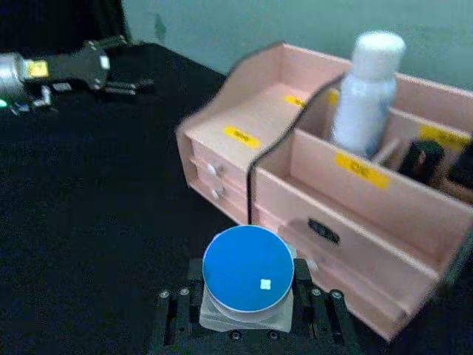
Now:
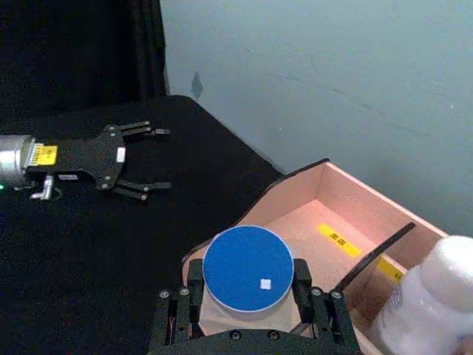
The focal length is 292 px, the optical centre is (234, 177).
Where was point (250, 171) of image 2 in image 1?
hidden
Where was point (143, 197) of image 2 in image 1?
[132, 93]
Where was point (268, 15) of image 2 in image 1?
out of view
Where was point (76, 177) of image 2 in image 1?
[68, 86]
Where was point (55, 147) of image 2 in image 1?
[44, 62]
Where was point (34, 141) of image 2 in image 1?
[23, 58]
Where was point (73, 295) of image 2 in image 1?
[87, 193]
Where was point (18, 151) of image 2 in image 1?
[13, 65]
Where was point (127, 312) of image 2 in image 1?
[137, 196]
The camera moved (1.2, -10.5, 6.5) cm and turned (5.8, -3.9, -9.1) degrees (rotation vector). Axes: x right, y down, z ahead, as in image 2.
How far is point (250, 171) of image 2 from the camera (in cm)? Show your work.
Same point in image 1: hidden, so can't triangulate
Depth: about 54.3 cm
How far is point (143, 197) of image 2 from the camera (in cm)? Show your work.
Same point in image 1: (132, 93)
Lens distortion: small
Without the rotation = (132, 93) rotated by (-5.8, 3.9, 9.1) degrees = (168, 113)
Shift in y = 113 - 197 = -84 px
Pixels from centre = 113 - 177 = -64 px
Depth = (focal length * move down - pixels from centre * move ahead) / shift = (292 * (-10.5) - (-64) * 6.5) / (-84) = (-3066 - (-416)) / (-84) = -2650 / (-84) = 31.5 cm
